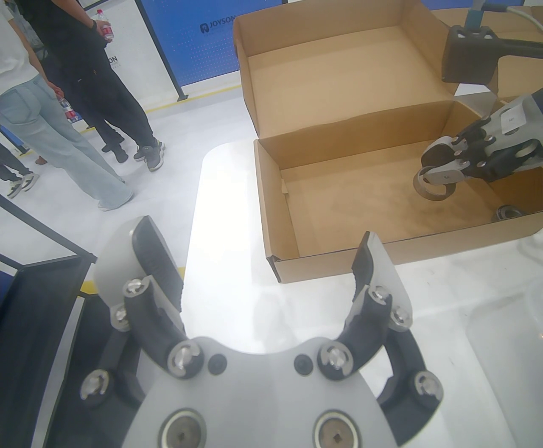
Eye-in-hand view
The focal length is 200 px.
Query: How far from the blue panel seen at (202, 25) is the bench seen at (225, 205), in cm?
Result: 276.7 cm.
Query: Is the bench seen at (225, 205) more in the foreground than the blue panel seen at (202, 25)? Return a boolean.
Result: True
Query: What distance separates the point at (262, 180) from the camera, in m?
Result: 0.259 m.
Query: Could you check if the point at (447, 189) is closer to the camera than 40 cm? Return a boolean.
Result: True
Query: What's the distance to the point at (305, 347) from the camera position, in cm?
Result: 6.2 cm.
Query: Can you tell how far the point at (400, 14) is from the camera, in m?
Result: 0.335 m.
